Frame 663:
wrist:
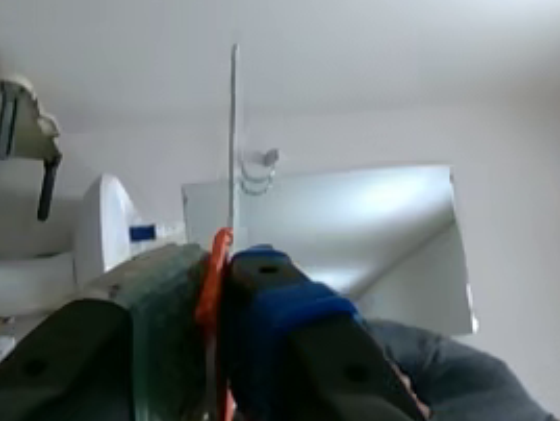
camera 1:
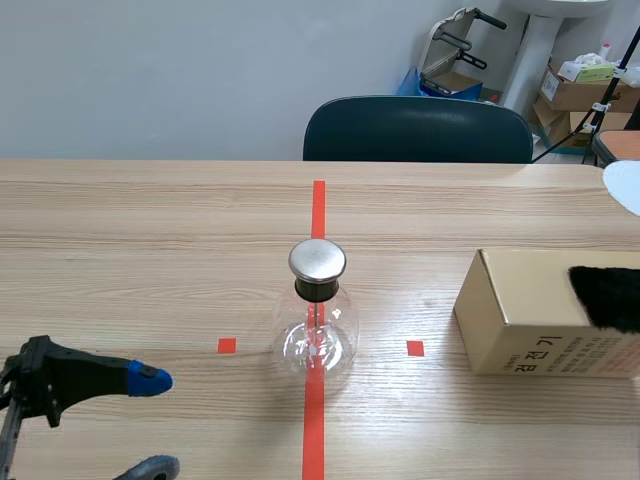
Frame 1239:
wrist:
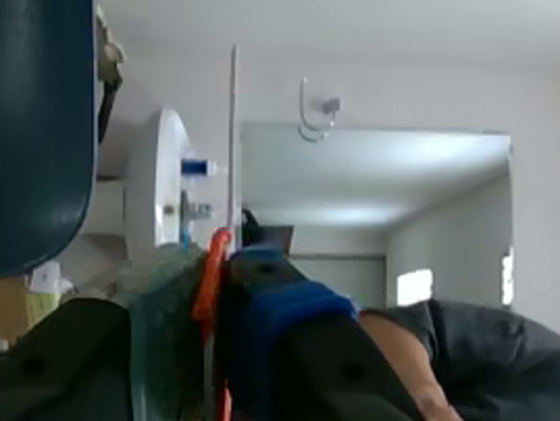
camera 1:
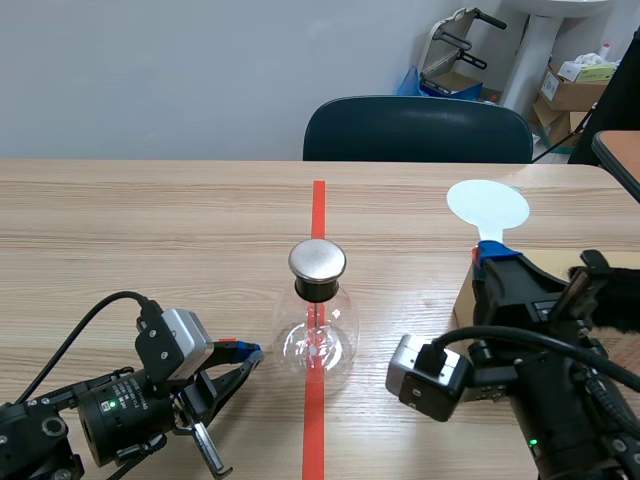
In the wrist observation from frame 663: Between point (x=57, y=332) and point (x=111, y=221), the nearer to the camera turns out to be point (x=57, y=332).
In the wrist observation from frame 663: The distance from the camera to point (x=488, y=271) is 2.68 metres.
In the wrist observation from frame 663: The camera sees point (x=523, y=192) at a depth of 2.74 metres.
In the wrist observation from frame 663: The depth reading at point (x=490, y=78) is 2.64 metres.
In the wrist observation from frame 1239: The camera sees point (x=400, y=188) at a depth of 3.04 metres.
